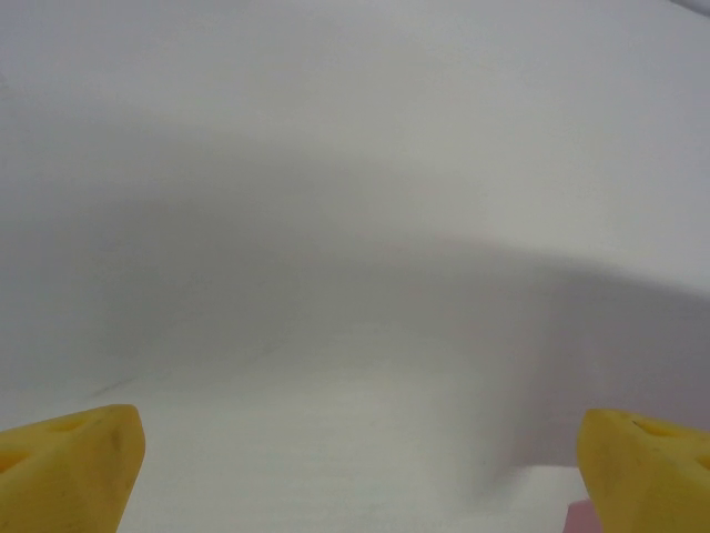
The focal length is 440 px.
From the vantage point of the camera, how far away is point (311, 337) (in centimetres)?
17.6

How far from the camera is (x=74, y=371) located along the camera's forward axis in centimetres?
14.5

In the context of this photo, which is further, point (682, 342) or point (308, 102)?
point (682, 342)

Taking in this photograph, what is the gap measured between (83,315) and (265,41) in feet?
0.49

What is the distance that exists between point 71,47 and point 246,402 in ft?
0.53

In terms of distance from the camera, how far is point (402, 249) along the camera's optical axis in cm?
20.3

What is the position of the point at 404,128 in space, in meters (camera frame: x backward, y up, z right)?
(-0.225, 0.071, 0.028)

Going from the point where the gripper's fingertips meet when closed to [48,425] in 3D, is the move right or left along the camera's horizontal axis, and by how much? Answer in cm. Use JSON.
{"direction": "left", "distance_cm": 6.0}

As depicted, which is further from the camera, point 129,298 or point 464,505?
point 464,505

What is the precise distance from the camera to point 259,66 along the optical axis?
0.20m

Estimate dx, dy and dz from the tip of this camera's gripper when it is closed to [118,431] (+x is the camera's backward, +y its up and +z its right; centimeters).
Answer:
(0.4, 0.1, -5.0)

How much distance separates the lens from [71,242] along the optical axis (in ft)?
0.51

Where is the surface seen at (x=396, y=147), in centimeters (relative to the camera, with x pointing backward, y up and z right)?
(-22.0, 6.0, 2.3)

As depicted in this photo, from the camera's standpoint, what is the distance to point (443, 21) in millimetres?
259

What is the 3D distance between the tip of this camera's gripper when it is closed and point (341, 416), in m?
0.08

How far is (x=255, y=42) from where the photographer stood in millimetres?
209

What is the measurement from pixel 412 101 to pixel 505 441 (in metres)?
0.17

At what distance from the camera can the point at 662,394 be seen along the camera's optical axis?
233 mm

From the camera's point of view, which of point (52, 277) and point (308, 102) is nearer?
point (52, 277)

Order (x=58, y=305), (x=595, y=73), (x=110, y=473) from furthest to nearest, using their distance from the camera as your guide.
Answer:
(x=595, y=73), (x=58, y=305), (x=110, y=473)

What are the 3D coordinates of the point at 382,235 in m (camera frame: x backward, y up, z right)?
(-0.201, 0.014, 0.014)

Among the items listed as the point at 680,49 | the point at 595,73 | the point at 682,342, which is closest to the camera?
the point at 682,342

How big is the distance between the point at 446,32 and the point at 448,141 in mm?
77

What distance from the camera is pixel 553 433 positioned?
20.2 centimetres

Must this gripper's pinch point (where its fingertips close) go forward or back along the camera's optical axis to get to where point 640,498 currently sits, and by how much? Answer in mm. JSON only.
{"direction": "back", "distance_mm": 22}

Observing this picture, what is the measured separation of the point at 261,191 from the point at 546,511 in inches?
7.37

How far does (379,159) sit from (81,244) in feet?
0.44
